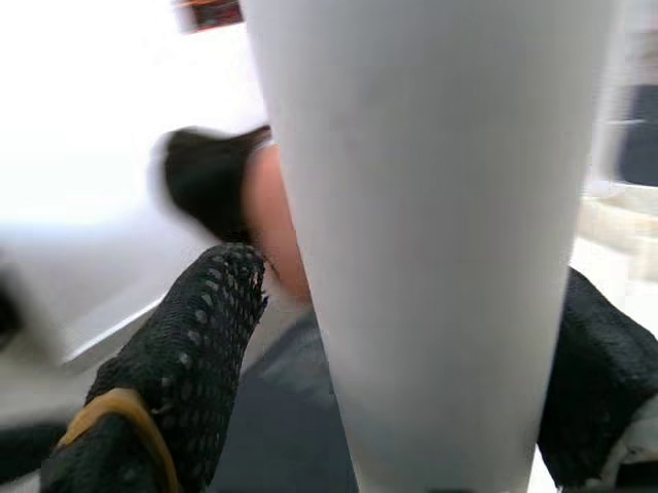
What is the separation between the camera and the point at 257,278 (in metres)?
0.09

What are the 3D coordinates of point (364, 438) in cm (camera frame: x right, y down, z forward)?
(0.6, 3.3, 6.9)

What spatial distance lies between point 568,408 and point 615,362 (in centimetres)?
1.1

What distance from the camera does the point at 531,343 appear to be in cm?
5.5

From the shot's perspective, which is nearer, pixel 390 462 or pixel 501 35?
pixel 501 35

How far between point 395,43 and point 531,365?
4.5cm

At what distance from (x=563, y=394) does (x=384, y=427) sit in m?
0.03

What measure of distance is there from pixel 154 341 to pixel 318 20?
0.05 metres

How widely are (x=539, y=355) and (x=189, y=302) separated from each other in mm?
54

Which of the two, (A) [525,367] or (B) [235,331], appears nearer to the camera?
(A) [525,367]

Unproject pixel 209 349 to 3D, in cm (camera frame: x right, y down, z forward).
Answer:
(-1.9, 1.7, 6.5)

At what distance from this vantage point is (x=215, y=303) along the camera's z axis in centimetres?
7.3

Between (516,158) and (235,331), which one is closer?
(516,158)

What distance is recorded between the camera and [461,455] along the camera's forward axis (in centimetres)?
6.2

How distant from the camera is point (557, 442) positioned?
64mm

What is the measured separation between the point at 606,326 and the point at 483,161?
36 mm

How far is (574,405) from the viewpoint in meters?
0.06

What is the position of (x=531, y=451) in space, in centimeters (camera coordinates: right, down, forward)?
(3.3, 3.5, 6.9)

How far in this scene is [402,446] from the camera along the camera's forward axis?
6.4 cm

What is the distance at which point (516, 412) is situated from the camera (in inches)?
2.37

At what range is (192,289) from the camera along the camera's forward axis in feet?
0.24
